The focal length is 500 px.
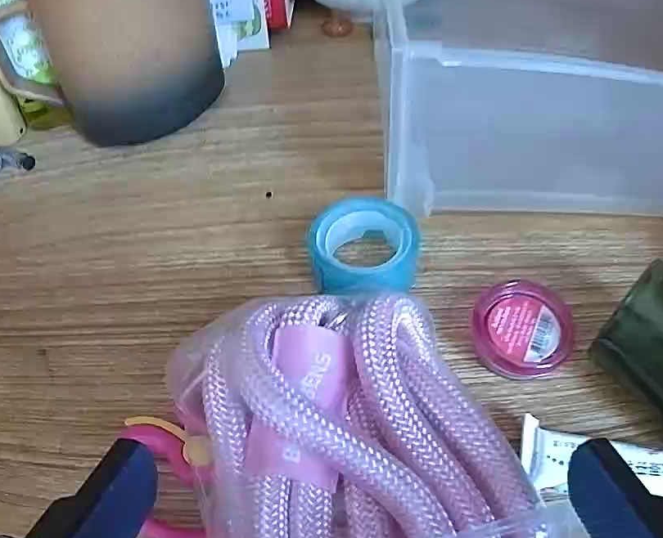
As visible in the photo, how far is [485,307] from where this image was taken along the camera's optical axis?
0.518ft

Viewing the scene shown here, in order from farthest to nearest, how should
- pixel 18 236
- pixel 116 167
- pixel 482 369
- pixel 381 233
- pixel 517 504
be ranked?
pixel 116 167 > pixel 18 236 > pixel 381 233 > pixel 482 369 > pixel 517 504

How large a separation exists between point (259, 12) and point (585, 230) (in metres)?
0.23

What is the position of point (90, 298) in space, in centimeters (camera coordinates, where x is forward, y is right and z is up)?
(18.6, -9.7, -1.1)

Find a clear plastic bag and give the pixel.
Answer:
(356, 494)

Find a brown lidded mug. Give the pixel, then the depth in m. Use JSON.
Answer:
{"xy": [127, 20], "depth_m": 0.190}

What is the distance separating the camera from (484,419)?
0.387 feet

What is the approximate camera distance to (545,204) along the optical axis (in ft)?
0.65

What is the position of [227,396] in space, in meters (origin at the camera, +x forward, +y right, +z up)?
(0.123, -0.026, -0.032)

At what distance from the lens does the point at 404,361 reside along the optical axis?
0.435 ft

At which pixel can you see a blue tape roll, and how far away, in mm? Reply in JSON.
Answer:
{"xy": [364, 248], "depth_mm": 192}

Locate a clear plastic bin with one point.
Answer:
(593, 101)

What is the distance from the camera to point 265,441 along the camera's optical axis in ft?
0.37

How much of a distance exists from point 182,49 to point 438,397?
0.20 metres

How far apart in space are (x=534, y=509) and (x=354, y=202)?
124 millimetres

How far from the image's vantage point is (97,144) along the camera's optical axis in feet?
0.82

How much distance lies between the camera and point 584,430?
0.461ft

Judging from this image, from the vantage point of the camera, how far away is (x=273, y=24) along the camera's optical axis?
0.29 meters

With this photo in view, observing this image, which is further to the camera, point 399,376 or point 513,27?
point 513,27

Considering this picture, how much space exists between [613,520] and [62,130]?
31.6cm

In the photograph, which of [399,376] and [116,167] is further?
[116,167]
